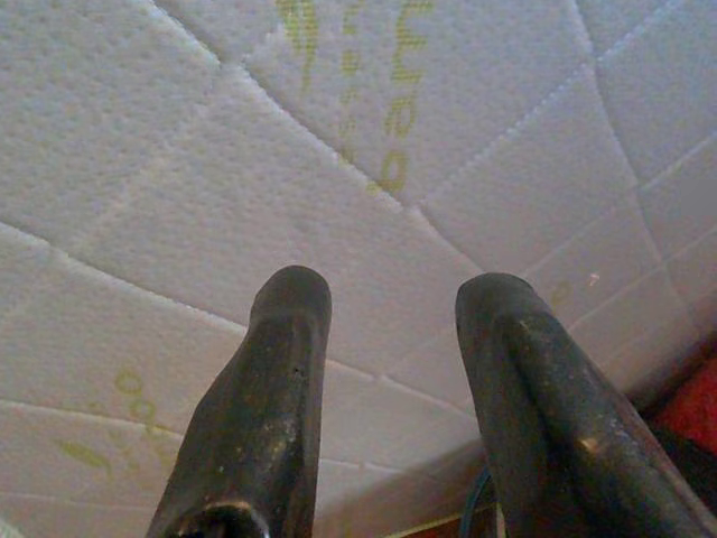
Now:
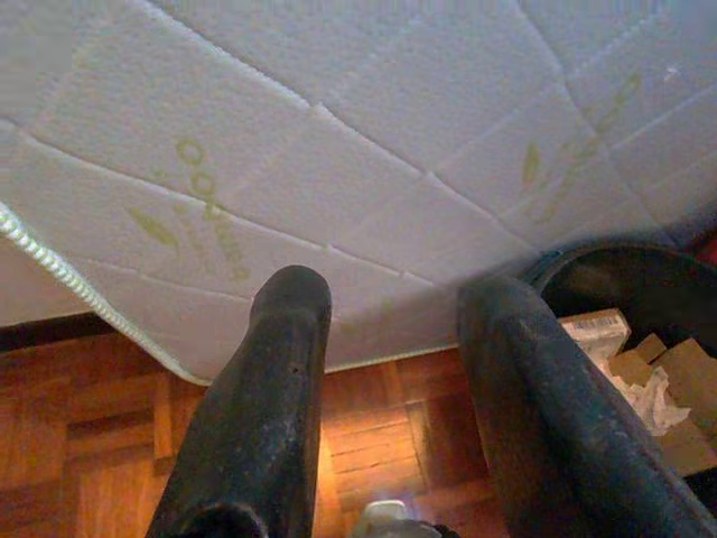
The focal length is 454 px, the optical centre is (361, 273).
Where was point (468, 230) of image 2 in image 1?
[427, 419]
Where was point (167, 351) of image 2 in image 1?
out of view
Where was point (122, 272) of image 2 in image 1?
[42, 501]
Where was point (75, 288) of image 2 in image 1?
out of view
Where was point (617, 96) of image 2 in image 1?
[552, 299]
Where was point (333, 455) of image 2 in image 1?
out of view
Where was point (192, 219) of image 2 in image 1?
[128, 441]
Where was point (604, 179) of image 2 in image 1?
hidden
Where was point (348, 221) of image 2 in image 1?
hidden
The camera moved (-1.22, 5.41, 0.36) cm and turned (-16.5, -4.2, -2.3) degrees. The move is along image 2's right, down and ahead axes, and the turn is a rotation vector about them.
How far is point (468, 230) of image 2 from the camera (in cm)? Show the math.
Same point in image 1: (427, 419)
Lens distortion: small
Without the rotation = (427, 419) rotated by (16.5, 4.2, 2.3) degrees = (454, 287)
Parallax in y = 287 - 230 = 57 px
Pixels from centre = 287 - 273 = 14 px
Depth = (focal length * move down - pixels from centre * move ahead) / parallax = (454 * 5.41 - 14 * 0.36) / 57 = (2456.14 - 5.04) / 57 = 2451.1 / 57 = 43.0 cm
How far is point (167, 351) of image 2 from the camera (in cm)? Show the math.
Same point in image 1: out of view, so can't triangulate
Depth ~ 52.4 cm
